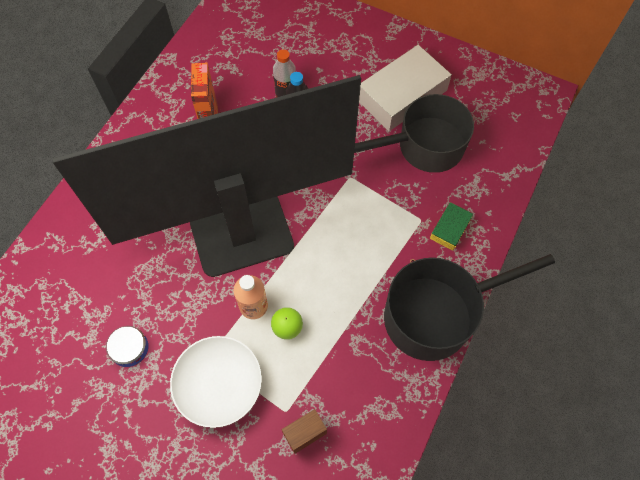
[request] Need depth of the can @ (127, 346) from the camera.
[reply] 137 cm
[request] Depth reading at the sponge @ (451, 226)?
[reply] 149 cm
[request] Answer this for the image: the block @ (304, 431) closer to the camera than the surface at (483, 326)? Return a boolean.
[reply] true
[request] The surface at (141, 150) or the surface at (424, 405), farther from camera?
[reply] the surface at (424, 405)
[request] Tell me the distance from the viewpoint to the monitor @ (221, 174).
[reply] 124 cm
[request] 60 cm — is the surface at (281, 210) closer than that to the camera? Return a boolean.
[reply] false
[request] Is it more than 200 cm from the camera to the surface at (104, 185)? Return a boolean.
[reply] false
